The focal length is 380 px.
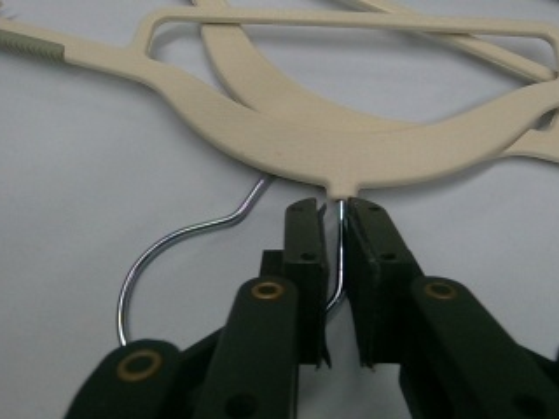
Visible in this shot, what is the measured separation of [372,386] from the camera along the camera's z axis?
0.094 metres

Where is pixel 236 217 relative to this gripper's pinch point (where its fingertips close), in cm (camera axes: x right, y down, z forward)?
(-2.7, -0.4, 0.2)

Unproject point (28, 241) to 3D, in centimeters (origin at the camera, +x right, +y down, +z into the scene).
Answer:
(-7.4, 1.0, 11.4)

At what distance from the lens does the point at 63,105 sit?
0.134m

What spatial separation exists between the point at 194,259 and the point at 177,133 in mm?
45

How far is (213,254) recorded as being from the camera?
11.0 cm

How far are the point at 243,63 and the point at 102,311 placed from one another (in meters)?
0.092

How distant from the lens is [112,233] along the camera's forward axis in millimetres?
114

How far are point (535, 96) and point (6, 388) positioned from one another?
6.95 inches

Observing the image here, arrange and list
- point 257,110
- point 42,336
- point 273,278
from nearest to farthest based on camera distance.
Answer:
point 273,278 → point 42,336 → point 257,110

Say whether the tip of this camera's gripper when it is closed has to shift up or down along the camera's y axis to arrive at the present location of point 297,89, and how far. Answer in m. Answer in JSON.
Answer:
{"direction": "up", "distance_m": 0.047}

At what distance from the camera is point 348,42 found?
0.142 m

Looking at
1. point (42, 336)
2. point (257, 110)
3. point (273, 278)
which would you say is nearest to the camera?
point (273, 278)

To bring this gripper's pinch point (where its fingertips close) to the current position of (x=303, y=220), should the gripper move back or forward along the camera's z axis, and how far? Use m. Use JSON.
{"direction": "back", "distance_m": 0.027}

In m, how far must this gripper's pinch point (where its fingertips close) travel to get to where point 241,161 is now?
0.033

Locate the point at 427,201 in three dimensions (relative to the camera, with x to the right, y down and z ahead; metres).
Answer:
(0.045, -0.002, 0.114)

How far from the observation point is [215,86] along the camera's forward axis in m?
0.135

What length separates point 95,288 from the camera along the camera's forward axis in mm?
107

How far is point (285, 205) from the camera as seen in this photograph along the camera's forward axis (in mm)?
108

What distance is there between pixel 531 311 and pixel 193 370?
0.300ft

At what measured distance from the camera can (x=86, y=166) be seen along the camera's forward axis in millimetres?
124

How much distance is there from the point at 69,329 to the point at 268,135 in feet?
0.246

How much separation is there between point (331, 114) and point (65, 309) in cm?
9.7

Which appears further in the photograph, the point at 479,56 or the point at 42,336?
the point at 479,56

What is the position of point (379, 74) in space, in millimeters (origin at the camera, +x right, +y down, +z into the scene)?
(36, -49, 135)

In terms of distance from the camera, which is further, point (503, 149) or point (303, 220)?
point (503, 149)

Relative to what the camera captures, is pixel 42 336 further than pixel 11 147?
No
